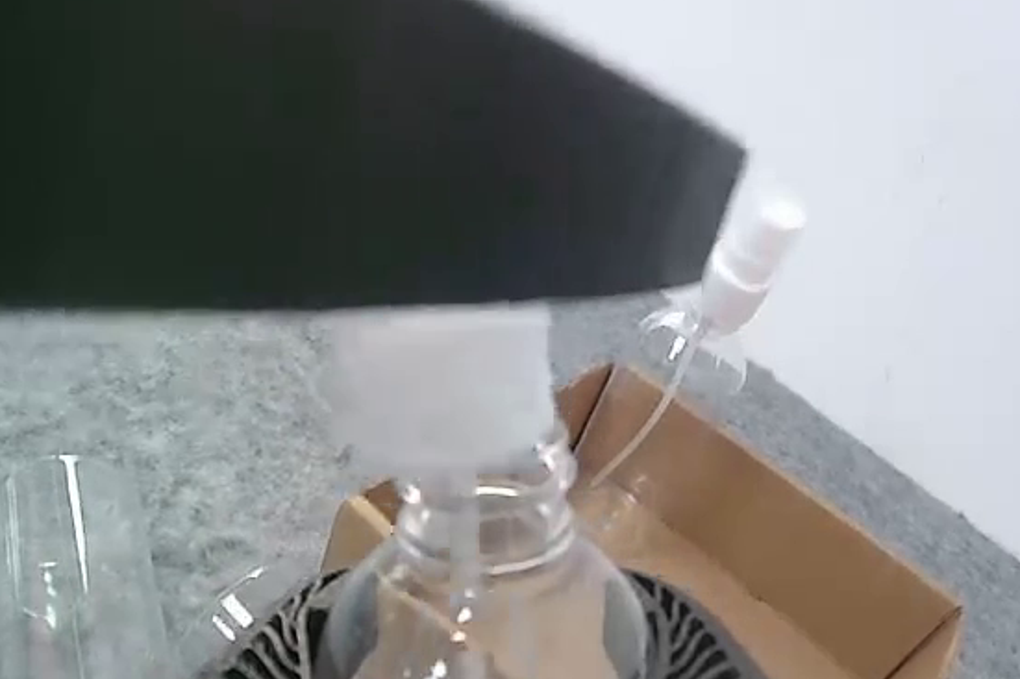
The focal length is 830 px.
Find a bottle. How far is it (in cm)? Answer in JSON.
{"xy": [482, 659], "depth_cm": 9.8}
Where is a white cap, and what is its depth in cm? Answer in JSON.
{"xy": [437, 387], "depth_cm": 8.3}
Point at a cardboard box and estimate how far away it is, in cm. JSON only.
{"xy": [856, 637], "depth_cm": 32.2}
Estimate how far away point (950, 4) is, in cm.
38.6
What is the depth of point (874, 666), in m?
0.319
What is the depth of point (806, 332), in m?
0.479
